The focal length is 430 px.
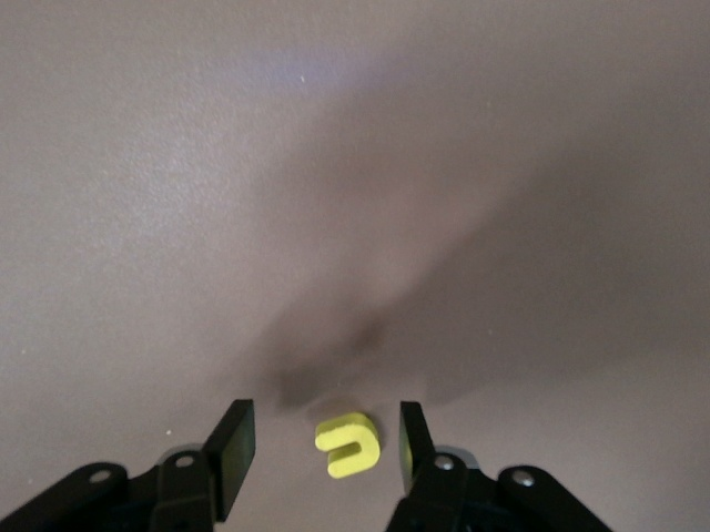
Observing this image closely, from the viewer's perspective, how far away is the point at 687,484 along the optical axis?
19.0 centimetres

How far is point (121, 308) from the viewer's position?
169 mm

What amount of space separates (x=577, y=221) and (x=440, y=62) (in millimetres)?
77

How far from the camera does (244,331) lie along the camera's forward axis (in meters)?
0.171

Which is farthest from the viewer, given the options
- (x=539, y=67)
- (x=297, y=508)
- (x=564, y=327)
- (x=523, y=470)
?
(x=297, y=508)

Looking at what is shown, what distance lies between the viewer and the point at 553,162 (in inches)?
6.12

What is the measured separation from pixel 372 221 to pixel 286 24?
73 mm

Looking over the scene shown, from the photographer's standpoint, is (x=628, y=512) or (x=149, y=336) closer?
(x=149, y=336)

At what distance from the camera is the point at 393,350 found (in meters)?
0.173

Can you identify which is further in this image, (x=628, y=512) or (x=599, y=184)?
(x=628, y=512)

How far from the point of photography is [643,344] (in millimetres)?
173

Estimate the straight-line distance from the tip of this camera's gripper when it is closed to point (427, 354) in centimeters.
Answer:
4.7

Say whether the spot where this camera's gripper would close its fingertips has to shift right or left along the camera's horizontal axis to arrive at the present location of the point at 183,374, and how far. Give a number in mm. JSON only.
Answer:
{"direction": "left", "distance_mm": 61}

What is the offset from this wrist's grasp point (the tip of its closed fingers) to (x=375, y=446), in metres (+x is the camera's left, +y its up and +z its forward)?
(-0.018, -0.013, 0.011)

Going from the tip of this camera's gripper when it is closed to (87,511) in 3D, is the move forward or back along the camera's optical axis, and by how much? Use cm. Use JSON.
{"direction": "back", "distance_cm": 6.8}

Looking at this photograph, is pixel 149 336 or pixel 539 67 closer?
pixel 539 67

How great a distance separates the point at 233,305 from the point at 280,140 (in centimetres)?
6.6

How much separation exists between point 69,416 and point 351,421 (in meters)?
0.119

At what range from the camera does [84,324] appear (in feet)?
0.558

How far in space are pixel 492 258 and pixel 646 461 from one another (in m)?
0.119

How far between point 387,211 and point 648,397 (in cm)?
13.6

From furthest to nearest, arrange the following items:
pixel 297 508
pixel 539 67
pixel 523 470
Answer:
pixel 297 508, pixel 539 67, pixel 523 470

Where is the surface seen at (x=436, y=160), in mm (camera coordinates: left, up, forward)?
(-29, 39, 155)

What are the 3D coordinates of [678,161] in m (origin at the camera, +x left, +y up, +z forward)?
(-0.117, 0.039, 0.156)

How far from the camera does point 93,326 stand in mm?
170

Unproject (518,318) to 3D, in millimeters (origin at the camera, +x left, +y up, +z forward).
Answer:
(-64, -20, 170)

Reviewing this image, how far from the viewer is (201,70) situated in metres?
0.148
